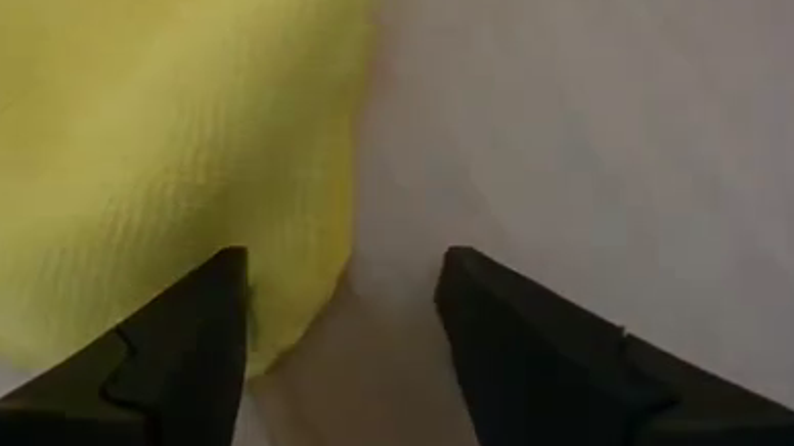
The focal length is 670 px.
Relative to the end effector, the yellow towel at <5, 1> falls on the left.
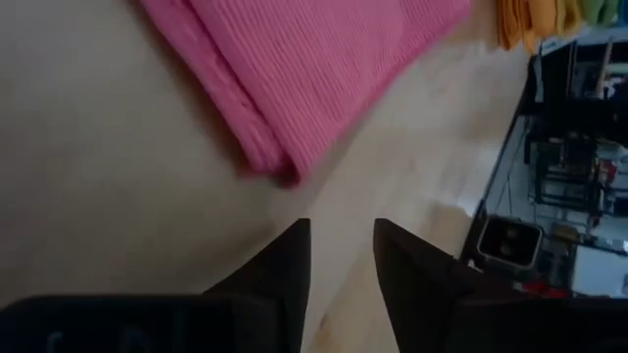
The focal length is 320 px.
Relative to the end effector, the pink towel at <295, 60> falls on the left.
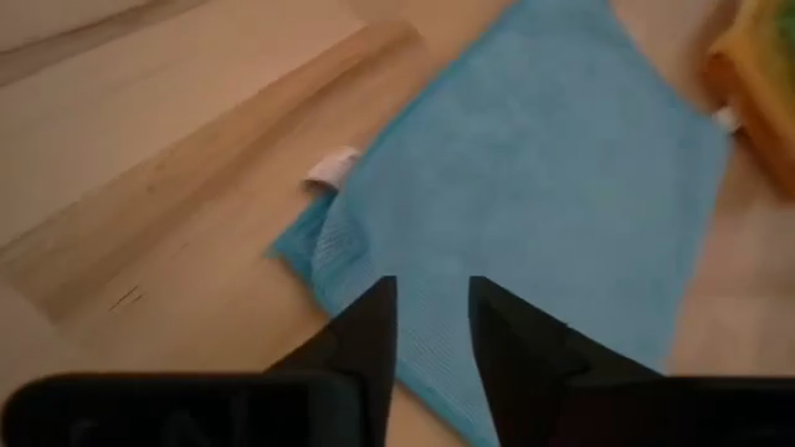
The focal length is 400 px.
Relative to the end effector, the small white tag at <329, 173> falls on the left.
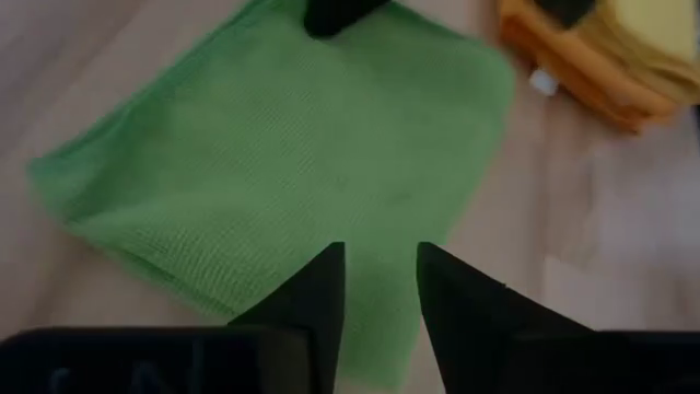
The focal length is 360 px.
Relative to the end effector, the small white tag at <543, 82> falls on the right.
